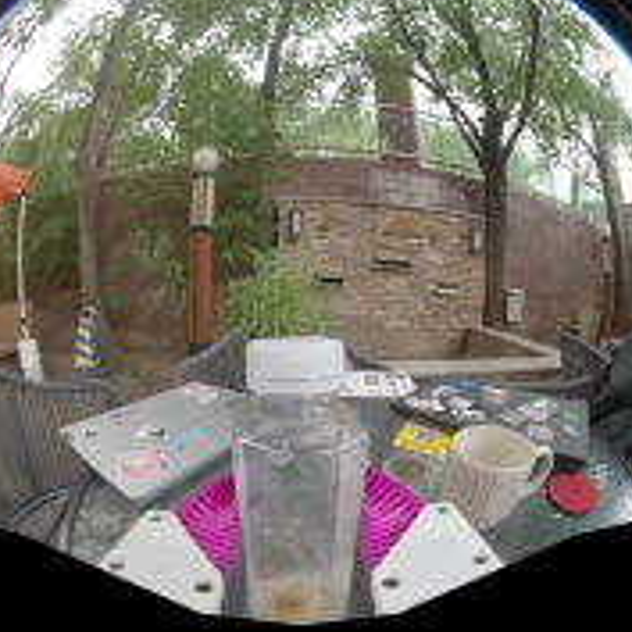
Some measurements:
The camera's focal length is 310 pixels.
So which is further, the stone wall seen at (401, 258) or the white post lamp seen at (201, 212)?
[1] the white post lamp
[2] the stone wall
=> [2]
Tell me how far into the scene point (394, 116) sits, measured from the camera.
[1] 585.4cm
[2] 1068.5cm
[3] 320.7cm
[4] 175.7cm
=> [3]
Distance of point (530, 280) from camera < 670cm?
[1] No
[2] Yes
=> [2]
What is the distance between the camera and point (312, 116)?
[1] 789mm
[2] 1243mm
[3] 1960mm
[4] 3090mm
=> [4]
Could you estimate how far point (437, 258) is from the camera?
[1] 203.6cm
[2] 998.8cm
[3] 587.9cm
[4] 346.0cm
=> [4]
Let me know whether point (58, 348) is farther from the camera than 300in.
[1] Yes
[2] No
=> [2]
